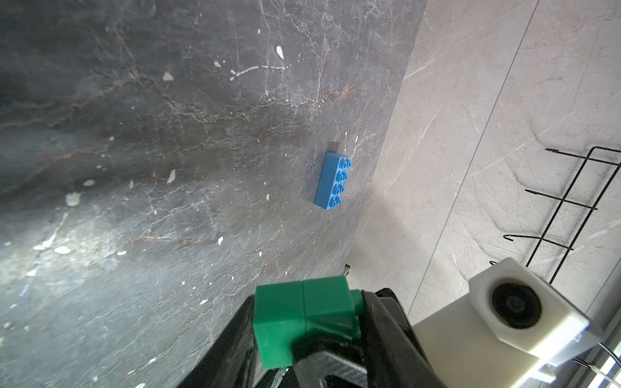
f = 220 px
Of the green lego brick @ (303, 316) and the blue lego brick @ (330, 181), the shallower in depth is the green lego brick.
The longest visible dimension of the blue lego brick @ (330, 181) is 0.065 metres.
